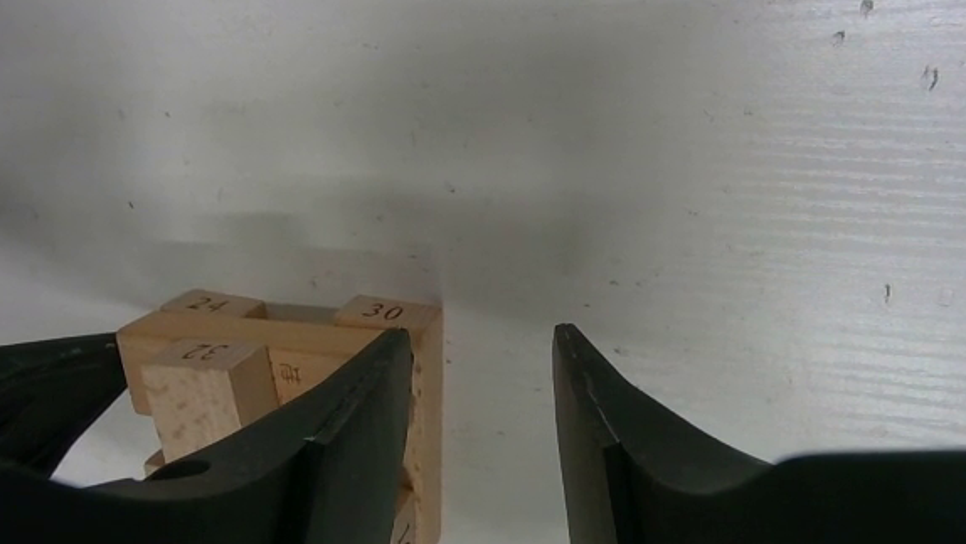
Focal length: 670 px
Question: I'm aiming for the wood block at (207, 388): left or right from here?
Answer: left

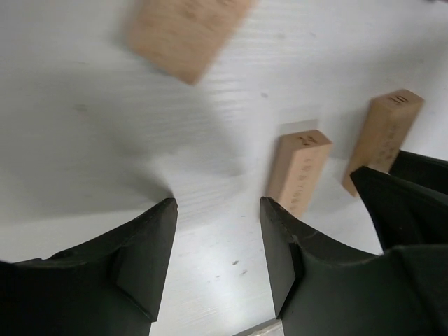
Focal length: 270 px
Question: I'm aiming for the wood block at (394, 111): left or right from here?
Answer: right

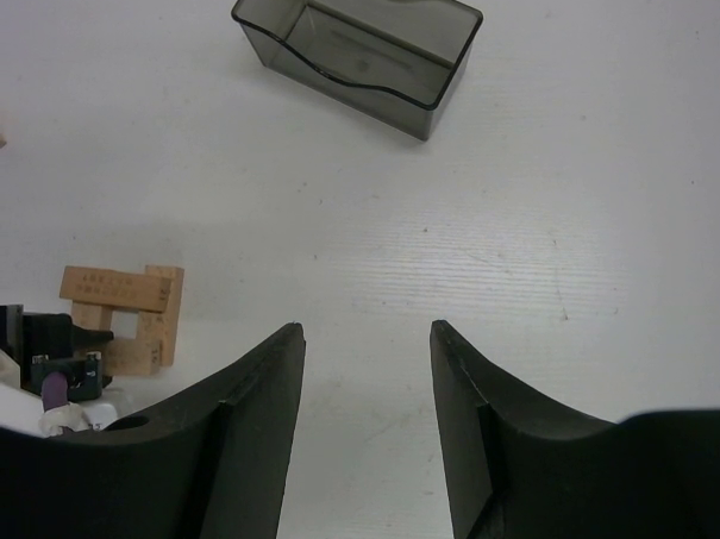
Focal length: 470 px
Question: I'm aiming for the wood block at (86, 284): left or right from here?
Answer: left

